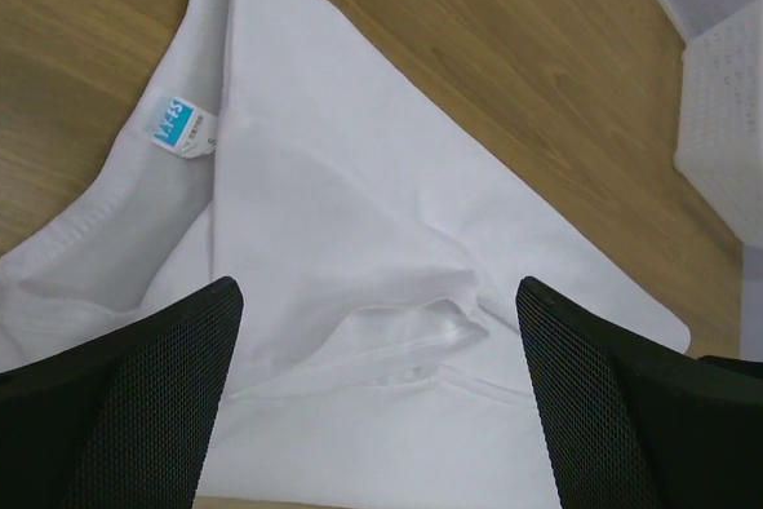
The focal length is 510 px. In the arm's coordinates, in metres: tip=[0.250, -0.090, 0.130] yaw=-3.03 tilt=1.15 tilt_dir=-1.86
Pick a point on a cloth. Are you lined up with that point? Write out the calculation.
Cloth: at (377, 240)
Where the gripper would land if lowered vertically: (216, 291)
Gap right in the picture: about 0.097 m
Gap up in the picture: about 0.030 m
Picture right, in the arm's axes = (cos(yaw), sin(yaw)) = (cos(-3.03), sin(-3.03)) = (-0.994, -0.111)
Picture up, in the arm's axes = (-sin(yaw), cos(yaw)) = (0.111, -0.994)
Move = gap right * picture right + gap up * picture up = 0.097 * (-0.994, -0.111) + 0.030 * (0.111, -0.994) = (-0.093, -0.041) m
Goal = tip + move = (0.250, -0.090) + (-0.093, -0.041) = (0.157, -0.131) m
Length of the move = sqrt((-0.093)^2 + (-0.041)^2) = 0.102 m
Lined up (within 0.02 m)? 0.102 >= 0.02, so no
